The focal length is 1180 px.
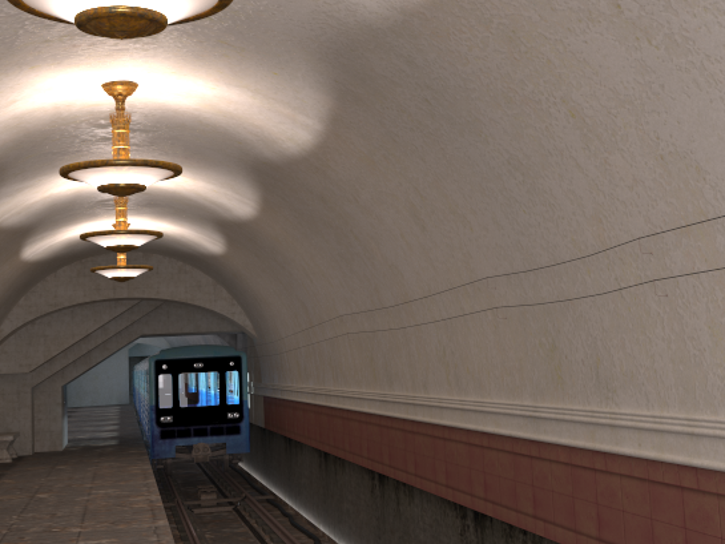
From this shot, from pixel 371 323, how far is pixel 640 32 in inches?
335

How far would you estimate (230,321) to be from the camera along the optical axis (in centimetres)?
2492

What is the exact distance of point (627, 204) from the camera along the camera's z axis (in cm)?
625

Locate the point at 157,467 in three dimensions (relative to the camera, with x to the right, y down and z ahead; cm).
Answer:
(-464, 441, 2715)

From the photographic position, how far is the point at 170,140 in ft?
40.3

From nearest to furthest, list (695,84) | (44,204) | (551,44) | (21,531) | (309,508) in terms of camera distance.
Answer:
(695,84) → (551,44) → (21,531) → (44,204) → (309,508)

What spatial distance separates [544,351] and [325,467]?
10.5 m

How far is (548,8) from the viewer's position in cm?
559

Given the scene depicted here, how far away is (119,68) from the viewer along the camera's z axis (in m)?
9.38

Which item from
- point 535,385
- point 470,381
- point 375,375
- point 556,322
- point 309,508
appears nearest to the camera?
point 556,322

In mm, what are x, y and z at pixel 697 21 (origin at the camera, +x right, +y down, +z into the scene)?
(1369, -1020, 4741)

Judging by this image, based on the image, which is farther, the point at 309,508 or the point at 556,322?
the point at 309,508

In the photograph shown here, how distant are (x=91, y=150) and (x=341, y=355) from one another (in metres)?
4.71

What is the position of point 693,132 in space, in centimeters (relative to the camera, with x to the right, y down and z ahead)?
(150, -63, 529)

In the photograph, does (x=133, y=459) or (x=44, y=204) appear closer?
(x=44, y=204)

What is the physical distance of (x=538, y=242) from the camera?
7679mm

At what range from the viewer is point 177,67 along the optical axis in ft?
30.6

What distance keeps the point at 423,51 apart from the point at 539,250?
159 centimetres

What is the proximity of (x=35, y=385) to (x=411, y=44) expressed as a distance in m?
19.7

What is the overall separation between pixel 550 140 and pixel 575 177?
0.84 feet

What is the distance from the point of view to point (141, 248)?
2320 centimetres

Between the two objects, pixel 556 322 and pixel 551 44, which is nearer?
pixel 551 44

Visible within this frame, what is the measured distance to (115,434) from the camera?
31.5 meters
